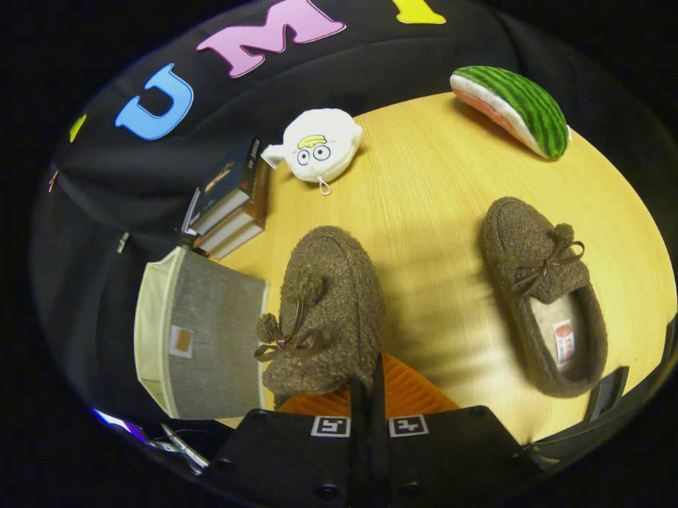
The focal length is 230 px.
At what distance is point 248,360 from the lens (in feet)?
0.985

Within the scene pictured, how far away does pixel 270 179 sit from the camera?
56.9cm

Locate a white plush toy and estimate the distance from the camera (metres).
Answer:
(318, 144), 0.362 metres

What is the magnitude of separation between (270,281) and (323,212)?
0.166 meters

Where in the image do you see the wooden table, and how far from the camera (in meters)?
(427,184), 0.323 meters

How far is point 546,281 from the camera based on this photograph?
0.122 metres

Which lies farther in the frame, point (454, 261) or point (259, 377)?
point (259, 377)

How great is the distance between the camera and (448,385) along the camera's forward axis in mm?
182

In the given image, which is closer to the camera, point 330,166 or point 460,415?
point 460,415

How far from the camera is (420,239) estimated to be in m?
0.288

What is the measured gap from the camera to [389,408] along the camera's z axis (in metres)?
0.075

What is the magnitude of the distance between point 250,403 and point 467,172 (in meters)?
0.531

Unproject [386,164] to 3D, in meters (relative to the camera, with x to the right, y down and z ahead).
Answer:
(0.082, -0.191, 0.390)

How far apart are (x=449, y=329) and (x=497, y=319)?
54 millimetres

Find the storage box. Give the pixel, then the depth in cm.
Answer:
(208, 338), 25.3 cm

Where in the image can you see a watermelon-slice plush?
(511,109)

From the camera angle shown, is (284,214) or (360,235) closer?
(360,235)

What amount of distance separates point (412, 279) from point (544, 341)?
17.6 centimetres

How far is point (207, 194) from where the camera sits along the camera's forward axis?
0.434 metres

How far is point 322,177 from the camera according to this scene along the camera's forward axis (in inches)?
15.60

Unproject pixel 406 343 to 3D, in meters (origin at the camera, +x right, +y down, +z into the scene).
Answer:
(0.073, 0.116, 0.234)
